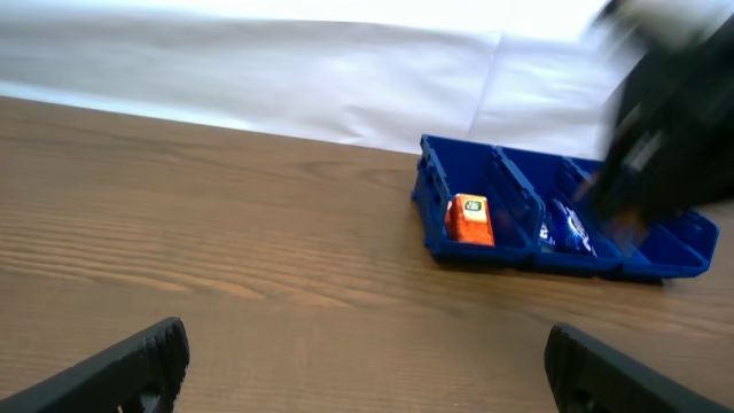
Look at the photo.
The distance from the fingertips to the orange candy is 318 mm.
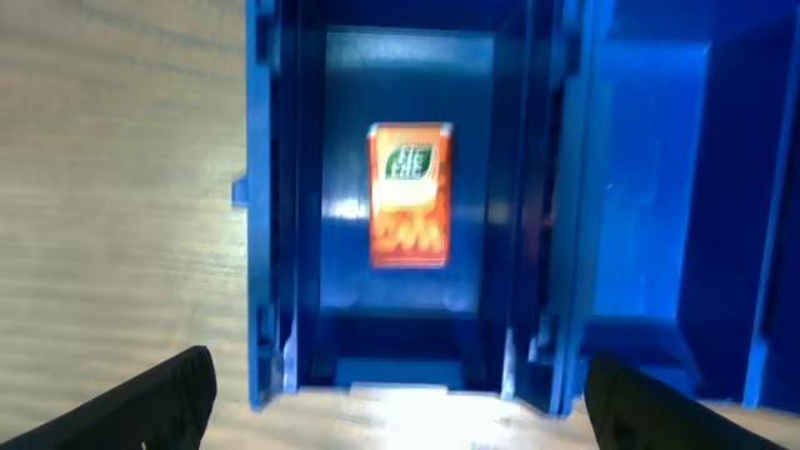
The distance from the fingertips to the orange candy box at (409,194) is 90 mm.
